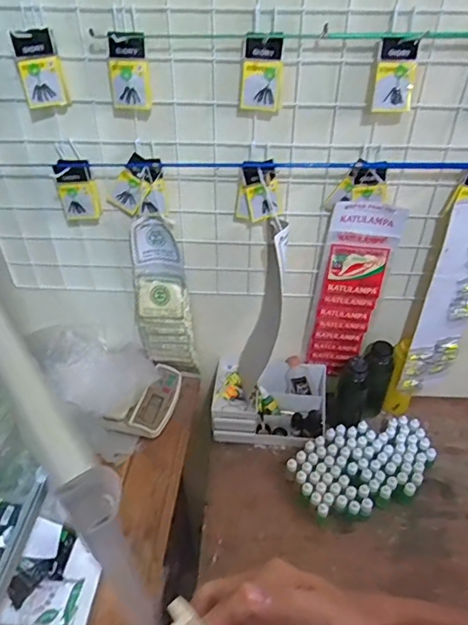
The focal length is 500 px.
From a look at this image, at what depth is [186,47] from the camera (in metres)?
0.66

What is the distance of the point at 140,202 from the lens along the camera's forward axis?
792 mm

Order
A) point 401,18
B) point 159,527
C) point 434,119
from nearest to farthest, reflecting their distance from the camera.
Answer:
point 401,18
point 434,119
point 159,527

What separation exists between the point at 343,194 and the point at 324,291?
0.605ft

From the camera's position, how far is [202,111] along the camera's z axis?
28.16 inches

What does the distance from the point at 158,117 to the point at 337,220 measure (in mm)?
319

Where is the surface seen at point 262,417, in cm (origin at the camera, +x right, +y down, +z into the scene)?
(5.8, 21.6, 101.8)

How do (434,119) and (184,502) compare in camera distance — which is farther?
(184,502)

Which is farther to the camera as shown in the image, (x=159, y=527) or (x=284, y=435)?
(x=284, y=435)

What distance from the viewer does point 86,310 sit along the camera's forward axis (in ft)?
3.16

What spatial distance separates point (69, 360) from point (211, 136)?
19.63 inches

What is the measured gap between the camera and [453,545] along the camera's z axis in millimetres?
855

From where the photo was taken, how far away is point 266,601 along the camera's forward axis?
13.08 inches

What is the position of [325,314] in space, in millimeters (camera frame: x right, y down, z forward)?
(169, 3, 918)

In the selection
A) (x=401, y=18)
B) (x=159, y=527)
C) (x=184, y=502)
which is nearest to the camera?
(x=401, y=18)

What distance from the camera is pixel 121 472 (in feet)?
2.86

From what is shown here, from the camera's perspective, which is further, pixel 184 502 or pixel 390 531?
pixel 184 502

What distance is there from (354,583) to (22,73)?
91.5 centimetres

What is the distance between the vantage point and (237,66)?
667mm

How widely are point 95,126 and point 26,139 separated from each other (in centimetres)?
11.0

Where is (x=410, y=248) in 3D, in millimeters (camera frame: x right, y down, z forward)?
(295, -106, 832)

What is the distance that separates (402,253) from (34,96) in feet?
2.01

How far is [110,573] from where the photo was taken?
76.5cm
